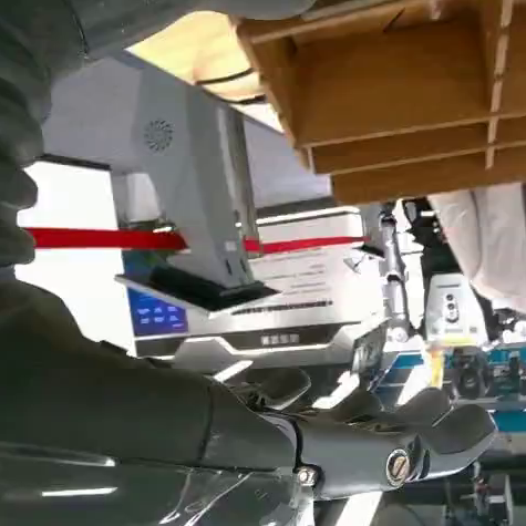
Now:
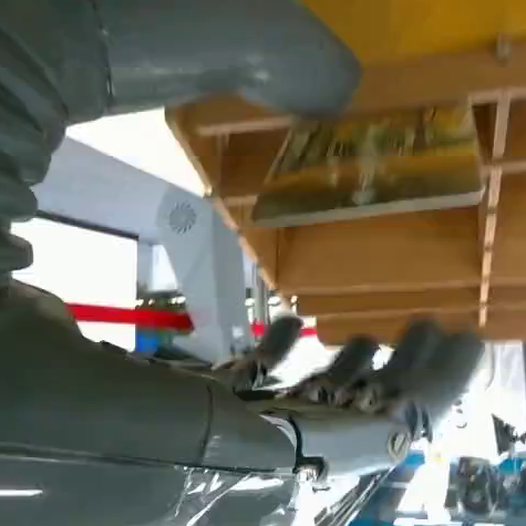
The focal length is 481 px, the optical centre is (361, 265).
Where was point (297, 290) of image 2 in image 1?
[313, 144]
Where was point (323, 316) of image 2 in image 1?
[339, 172]
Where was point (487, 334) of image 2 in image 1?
[492, 179]
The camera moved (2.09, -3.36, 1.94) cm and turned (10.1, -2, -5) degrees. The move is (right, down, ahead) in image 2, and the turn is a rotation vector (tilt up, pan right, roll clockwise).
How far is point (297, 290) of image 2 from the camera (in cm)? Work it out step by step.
Same point in image 1: (313, 144)
Lens distortion: small
Corrected for the turn = (313, 144) rotated by (-10.1, 2, 5) degrees = (338, 228)
Disparity in y = 228 − 290 = -62 px
Pixels from centre = 228 − 265 = -37 px
Depth = (focal length × move down − pixels from centre × move ahead) ÷ disparity = (481 × (-3.36) − (-37) × 1.94) ÷ (-62) = (-1616.16 − (-71.78)) ÷ (-62) = -1544.38 ÷ (-62) = 24.9 cm
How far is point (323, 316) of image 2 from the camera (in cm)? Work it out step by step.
Same point in image 1: (339, 172)
Lens distortion: small
Corrected for the turn = (339, 172) rotated by (-10.1, 2, 5) degrees = (360, 257)
Disparity in y = 257 − 316 = -59 px
Pixels from centre = 257 − 265 = -8 px
Depth = (focal length × move down − pixels from centre × move ahead) ÷ disparity = (481 × (-3.36) − (-8) × 1.94) ÷ (-59) = (-1616.16 − (-15.52)) ÷ (-59) = -1600.64 ÷ (-59) = 27.1 cm
